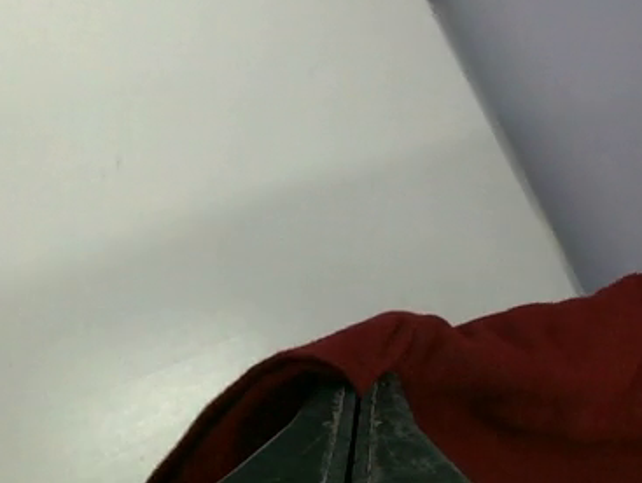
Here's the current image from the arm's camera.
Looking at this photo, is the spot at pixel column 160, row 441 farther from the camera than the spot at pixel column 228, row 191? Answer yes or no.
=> no
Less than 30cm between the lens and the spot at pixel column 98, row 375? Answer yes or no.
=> no
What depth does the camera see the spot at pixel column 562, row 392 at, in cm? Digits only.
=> 17.4
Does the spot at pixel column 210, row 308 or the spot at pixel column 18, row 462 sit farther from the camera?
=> spot at pixel column 210, row 308
